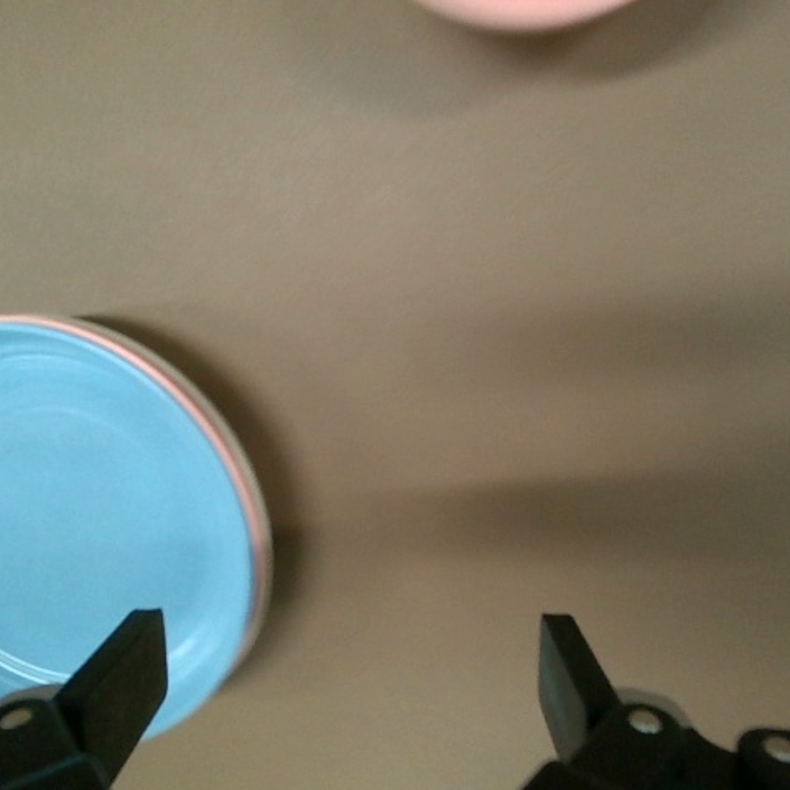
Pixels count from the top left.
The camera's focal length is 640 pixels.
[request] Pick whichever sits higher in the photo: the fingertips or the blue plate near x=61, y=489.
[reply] The blue plate near x=61, y=489 is higher in the photo.
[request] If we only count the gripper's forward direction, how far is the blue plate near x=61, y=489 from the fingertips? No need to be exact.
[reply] Approximately 5in.
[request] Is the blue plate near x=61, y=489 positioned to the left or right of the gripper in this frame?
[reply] It's left for the blue plate near x=61, y=489.
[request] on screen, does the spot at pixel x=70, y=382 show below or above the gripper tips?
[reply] The spot at pixel x=70, y=382 appears above the gripper tips in the camera image.
